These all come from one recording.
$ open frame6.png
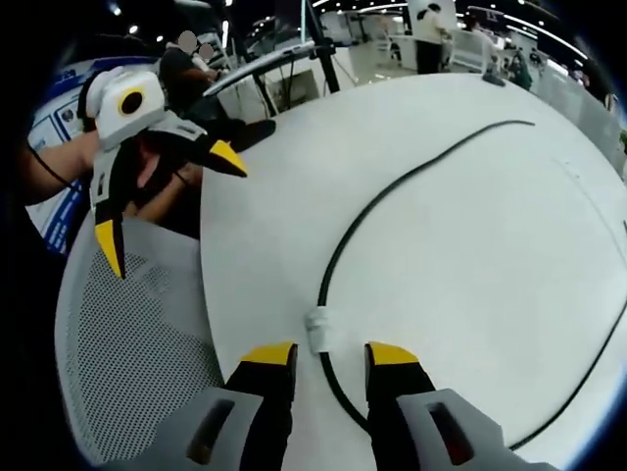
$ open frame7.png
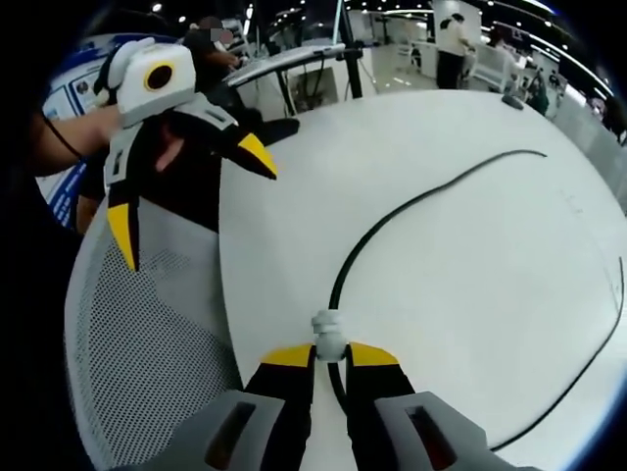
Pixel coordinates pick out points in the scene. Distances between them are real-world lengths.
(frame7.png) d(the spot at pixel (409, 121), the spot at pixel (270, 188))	292mm
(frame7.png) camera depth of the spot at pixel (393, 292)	179mm
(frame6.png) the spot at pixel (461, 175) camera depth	192mm
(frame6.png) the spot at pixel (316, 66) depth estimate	1252mm
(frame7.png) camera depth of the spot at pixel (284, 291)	199mm
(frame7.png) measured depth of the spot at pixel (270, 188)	284mm
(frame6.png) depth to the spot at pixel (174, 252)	212mm
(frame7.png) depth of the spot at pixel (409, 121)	327mm
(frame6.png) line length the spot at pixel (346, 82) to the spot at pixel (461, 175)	1962mm
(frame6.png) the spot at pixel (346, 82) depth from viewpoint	1524mm
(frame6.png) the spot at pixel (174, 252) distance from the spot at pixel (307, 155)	223mm
